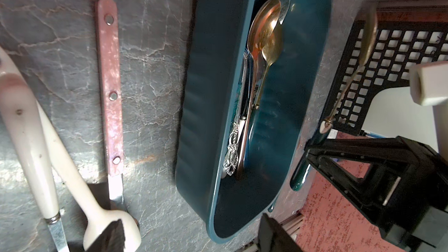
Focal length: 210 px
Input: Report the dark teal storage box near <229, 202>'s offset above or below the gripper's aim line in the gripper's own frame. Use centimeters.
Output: down: 11.6 centimeters
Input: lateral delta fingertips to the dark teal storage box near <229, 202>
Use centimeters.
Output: right: 4.4 centimeters
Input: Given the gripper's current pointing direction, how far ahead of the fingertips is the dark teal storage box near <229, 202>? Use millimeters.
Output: roughly 115 millimeters
